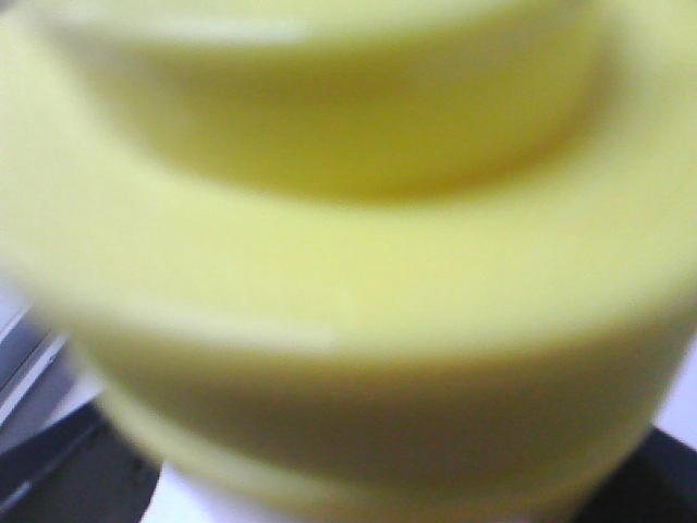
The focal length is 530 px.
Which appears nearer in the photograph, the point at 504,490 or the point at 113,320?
the point at 504,490

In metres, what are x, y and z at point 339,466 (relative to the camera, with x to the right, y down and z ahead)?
(-0.001, 0.048, 0.119)

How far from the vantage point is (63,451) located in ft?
0.24

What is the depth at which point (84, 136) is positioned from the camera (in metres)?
0.19

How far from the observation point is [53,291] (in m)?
0.18

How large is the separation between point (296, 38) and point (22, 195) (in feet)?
0.36

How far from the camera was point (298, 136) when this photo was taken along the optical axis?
16.6 centimetres

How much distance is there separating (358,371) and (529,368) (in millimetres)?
45

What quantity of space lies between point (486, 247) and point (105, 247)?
11.8cm

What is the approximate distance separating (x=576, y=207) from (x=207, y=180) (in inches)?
4.67

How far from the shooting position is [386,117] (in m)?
0.17

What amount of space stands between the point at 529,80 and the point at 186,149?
0.381ft

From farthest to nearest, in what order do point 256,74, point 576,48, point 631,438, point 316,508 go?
point 576,48, point 256,74, point 631,438, point 316,508

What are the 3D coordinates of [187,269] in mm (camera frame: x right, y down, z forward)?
(-47, 6, 161)

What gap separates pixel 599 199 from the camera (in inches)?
6.86

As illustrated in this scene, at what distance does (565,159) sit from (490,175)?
30 mm

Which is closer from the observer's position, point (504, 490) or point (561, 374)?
point (504, 490)

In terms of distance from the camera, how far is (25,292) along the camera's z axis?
20.3 cm

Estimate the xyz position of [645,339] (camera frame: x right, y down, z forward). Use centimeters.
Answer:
(9.0, 2.7, 16.2)

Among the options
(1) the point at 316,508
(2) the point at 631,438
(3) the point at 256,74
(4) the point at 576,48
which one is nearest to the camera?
(1) the point at 316,508

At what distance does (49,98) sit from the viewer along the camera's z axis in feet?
0.64

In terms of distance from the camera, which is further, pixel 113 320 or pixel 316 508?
pixel 113 320

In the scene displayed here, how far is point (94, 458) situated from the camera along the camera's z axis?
7.5cm
